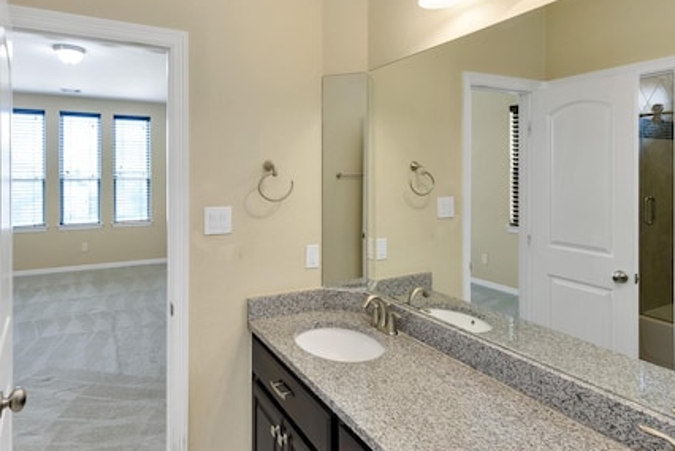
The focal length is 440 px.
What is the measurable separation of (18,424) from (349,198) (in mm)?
2363

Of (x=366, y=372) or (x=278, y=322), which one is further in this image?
(x=278, y=322)

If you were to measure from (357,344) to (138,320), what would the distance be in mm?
3364

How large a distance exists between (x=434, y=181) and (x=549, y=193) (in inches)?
21.4

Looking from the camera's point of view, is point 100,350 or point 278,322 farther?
point 100,350

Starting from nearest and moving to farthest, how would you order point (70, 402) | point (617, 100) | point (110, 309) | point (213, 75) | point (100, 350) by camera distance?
point (617, 100) < point (213, 75) < point (70, 402) < point (100, 350) < point (110, 309)

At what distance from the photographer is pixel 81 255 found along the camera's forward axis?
21.4 ft

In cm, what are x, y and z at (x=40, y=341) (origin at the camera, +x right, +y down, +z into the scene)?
(-270, 105, 372)

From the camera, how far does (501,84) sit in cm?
145

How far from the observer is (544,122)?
1.31 m

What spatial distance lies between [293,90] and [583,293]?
143cm

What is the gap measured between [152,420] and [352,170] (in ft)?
6.41

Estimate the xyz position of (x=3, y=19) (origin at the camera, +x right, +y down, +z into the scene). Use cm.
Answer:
(-102, -63, 123)

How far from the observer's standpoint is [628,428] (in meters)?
1.08

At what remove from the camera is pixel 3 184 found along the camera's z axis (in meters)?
1.23

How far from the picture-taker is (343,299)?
215 cm

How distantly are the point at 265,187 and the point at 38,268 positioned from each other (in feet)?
19.4

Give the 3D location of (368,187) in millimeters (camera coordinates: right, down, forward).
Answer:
(140, -187, 2149)

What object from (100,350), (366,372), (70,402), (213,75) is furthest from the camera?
(100,350)

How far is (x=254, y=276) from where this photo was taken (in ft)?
6.52

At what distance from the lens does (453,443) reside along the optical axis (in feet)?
3.48

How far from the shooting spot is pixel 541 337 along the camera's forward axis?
4.47 ft
